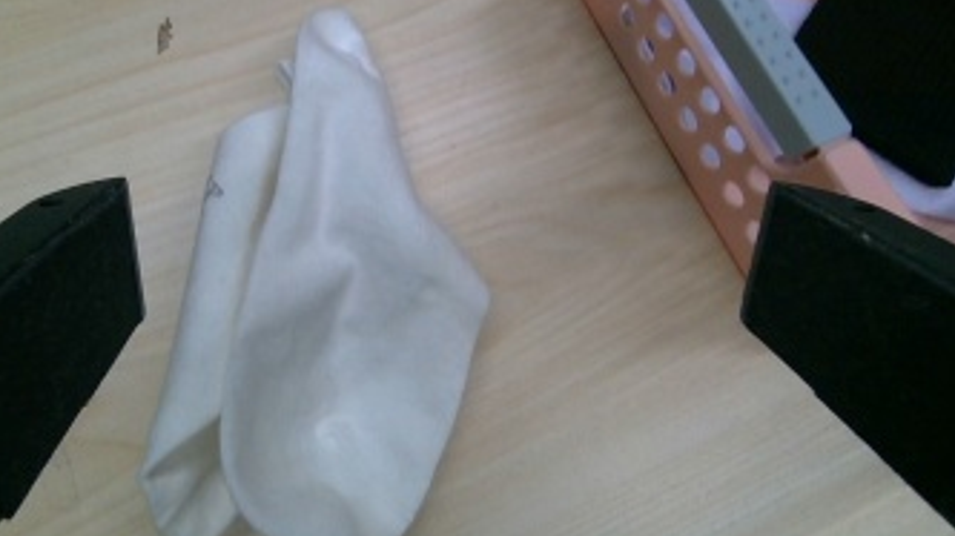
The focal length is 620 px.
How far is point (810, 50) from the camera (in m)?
0.239
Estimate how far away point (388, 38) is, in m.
0.250
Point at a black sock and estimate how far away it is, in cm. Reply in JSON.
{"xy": [916, 30], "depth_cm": 23.6}
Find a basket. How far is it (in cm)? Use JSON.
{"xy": [652, 15], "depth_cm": 21.5}
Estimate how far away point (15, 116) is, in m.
0.236
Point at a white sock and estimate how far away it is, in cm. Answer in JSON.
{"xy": [319, 313], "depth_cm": 19.5}
